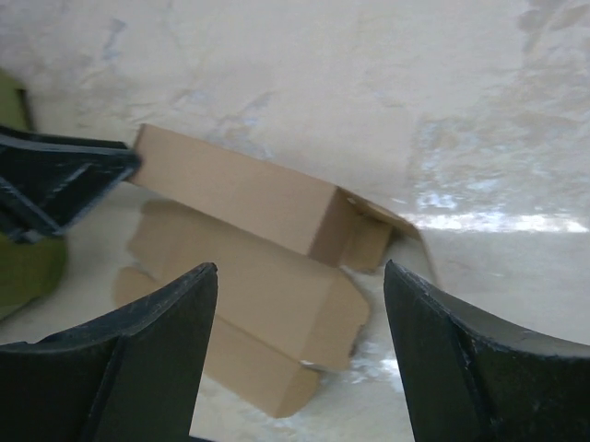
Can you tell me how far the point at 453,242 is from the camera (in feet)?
0.94

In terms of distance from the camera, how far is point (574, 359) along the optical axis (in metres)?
0.04

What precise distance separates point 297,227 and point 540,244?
0.18m

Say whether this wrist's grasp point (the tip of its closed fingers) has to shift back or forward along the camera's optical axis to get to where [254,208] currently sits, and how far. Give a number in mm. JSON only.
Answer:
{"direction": "forward", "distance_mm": 94}

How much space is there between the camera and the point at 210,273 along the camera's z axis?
0.450 ft

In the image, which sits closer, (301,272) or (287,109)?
(301,272)

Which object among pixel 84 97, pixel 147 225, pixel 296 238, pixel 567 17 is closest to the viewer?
pixel 296 238

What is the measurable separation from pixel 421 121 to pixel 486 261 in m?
0.13

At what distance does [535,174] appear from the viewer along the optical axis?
0.890 ft

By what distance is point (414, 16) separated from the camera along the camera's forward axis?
0.32 m

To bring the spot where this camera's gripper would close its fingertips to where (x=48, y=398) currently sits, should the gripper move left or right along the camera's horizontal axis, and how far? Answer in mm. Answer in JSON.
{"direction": "left", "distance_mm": 37}

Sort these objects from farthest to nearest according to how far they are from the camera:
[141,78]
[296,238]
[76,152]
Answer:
1. [141,78]
2. [76,152]
3. [296,238]

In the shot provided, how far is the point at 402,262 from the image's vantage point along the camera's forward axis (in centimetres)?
29.8

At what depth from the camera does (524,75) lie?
0.925ft

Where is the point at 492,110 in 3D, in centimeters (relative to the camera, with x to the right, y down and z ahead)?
(15.2, -9.2, 28.7)

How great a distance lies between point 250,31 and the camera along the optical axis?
14.85 inches

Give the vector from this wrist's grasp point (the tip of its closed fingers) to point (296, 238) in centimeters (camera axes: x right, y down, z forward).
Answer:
(-0.2, -1.0, 8.0)

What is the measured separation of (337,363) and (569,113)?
26.4 cm

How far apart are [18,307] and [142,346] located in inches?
17.40

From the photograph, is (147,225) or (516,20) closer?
(516,20)

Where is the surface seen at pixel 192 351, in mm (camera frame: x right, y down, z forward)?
(-35, 39, 114)

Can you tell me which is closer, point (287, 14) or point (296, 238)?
point (296, 238)

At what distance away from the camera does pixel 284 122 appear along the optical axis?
0.35m

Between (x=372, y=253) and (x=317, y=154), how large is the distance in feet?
0.34

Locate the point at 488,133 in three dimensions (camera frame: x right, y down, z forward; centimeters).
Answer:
(14.8, -7.4, 28.6)

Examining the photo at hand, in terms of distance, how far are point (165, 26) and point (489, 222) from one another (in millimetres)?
408

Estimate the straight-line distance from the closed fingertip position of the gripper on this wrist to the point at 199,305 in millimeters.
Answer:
44
